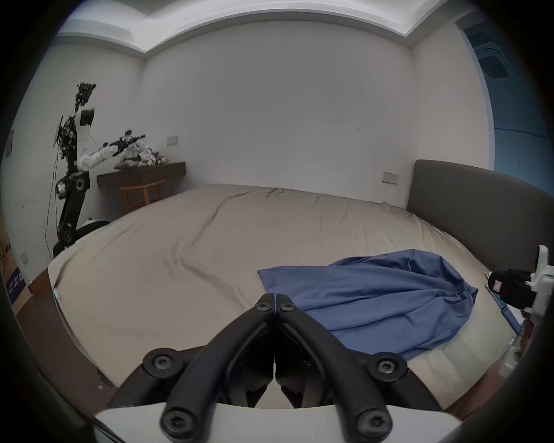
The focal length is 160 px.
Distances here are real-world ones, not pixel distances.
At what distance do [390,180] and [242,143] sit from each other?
54.91 inches

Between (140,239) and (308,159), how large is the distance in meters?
1.289

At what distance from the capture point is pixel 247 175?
1.431 meters

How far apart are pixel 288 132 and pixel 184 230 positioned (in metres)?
1.135

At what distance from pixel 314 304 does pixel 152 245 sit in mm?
534

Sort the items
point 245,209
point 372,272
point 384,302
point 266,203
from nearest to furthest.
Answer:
point 384,302, point 372,272, point 245,209, point 266,203

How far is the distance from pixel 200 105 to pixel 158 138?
2.125 feet

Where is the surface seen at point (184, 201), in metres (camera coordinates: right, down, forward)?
(-0.589, -0.135, 0.933)

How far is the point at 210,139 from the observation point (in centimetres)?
134.1

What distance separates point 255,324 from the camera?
7.1cm

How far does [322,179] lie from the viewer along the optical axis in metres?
1.364

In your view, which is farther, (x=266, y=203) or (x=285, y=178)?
(x=285, y=178)

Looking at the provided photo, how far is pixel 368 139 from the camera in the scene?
116.9 centimetres

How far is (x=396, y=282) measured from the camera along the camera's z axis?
0.344 meters

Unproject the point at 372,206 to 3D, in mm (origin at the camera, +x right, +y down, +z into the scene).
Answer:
(772, -129, 1181)

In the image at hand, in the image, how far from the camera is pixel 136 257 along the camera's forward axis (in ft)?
1.247

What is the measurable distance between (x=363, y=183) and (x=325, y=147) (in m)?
0.466

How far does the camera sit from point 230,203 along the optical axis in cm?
95.1

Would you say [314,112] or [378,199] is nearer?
[314,112]

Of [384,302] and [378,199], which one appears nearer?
[384,302]

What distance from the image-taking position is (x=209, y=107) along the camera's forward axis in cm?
122.4

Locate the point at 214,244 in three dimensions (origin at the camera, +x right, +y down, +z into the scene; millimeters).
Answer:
(-205, 73, 513)

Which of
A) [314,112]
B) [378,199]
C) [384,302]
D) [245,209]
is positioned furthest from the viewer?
[378,199]
